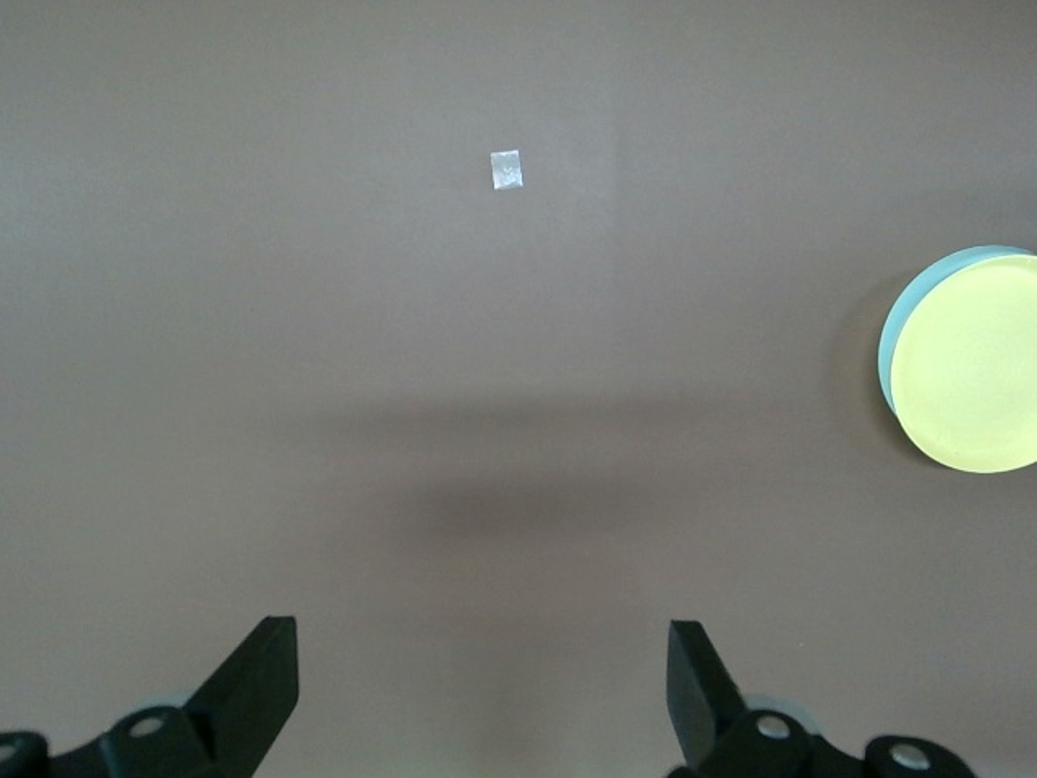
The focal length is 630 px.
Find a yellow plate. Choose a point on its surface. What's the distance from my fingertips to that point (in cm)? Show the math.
Where the fingertips would meet: pixel (484, 633), depth: about 16.4 cm
Yellow plate: pixel (963, 373), depth: about 54.5 cm
Ahead = object depth - fingertip depth = 54.5 - 16.4 = 38.1 cm
Right of the fingertips: about 39.6 cm
Down from the fingertips: about -8.2 cm
Total distance = sqrt(ahead^2 + right^2 + down^2) = sqrt(38.1^2 + 39.6^2 + (-8.2)^2) = 55.6 cm
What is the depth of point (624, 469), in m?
0.571
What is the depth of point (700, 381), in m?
0.556
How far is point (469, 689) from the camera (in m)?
0.612
